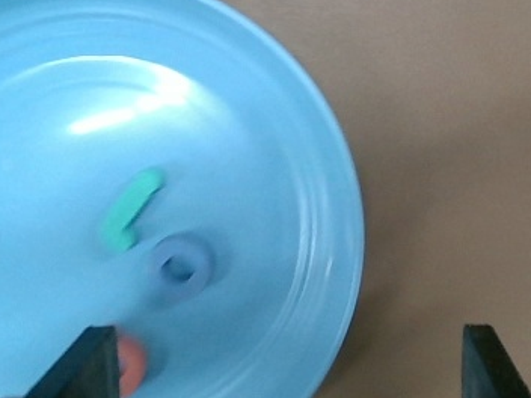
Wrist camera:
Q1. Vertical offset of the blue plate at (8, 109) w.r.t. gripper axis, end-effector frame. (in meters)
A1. Roughly 0.060 meters up.

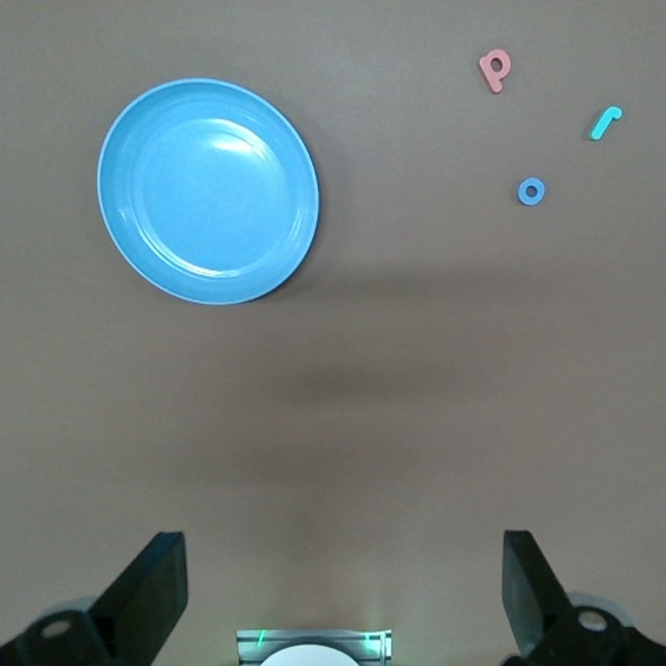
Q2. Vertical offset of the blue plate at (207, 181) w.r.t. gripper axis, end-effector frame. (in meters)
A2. Roughly 0.179 meters up.

